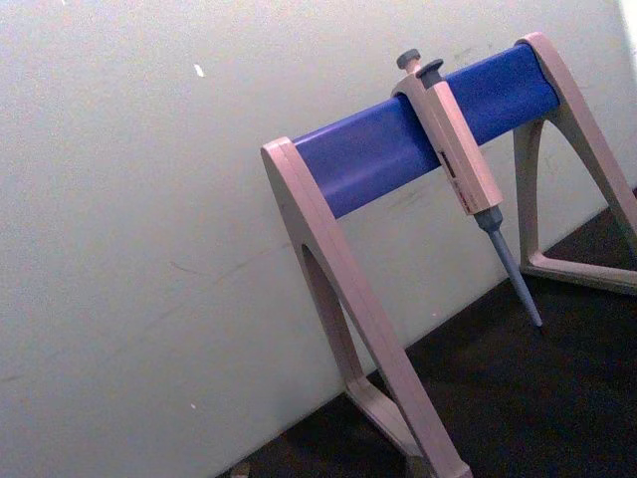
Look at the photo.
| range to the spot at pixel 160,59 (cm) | 32 |
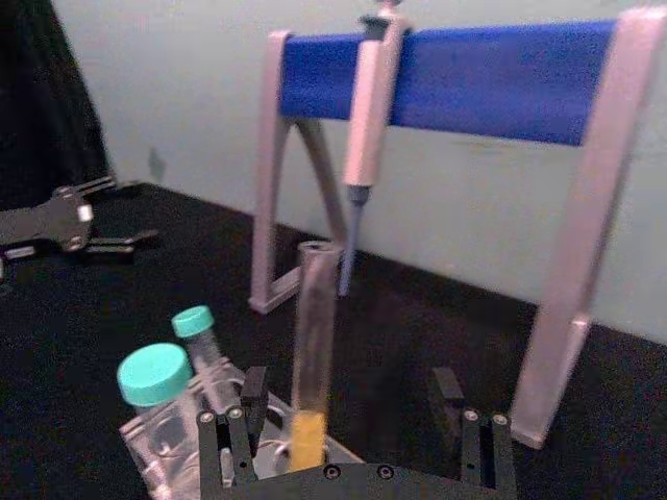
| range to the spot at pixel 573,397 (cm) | 33 |
